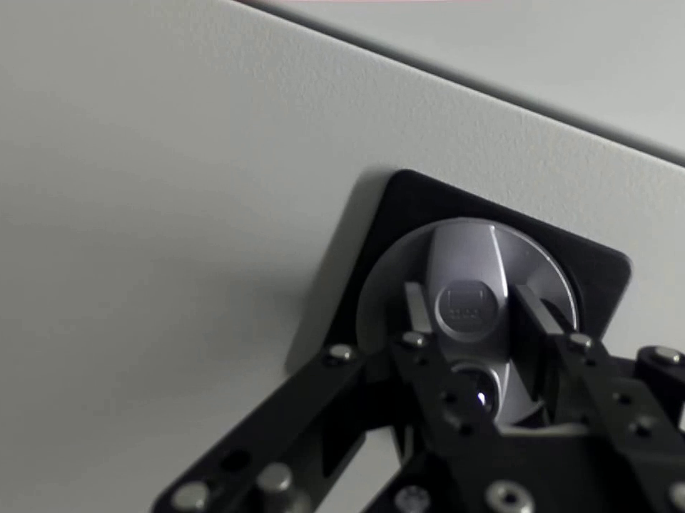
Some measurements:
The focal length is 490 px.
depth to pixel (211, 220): 19.9 centimeters.
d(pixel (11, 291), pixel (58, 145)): 6.6 centimeters.
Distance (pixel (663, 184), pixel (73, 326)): 23.8 centimeters.
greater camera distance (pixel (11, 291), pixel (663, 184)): Pixel (11, 291).
